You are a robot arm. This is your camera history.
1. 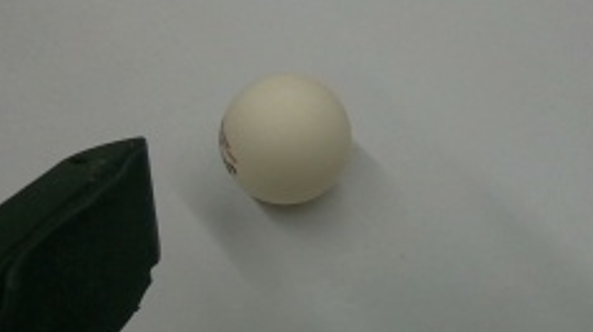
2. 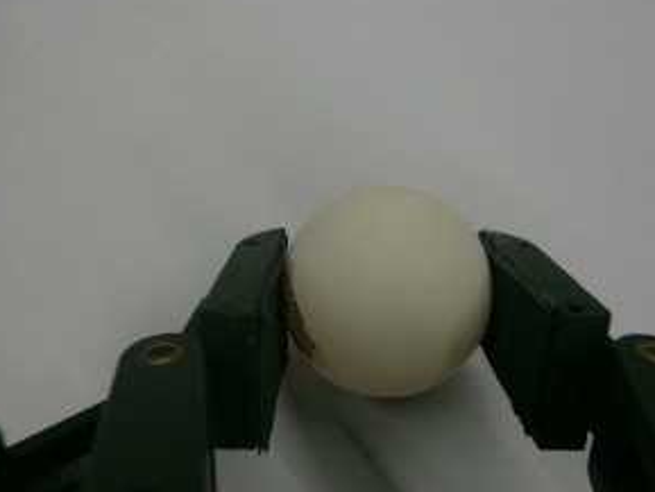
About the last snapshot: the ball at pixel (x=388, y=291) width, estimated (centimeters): 3.3
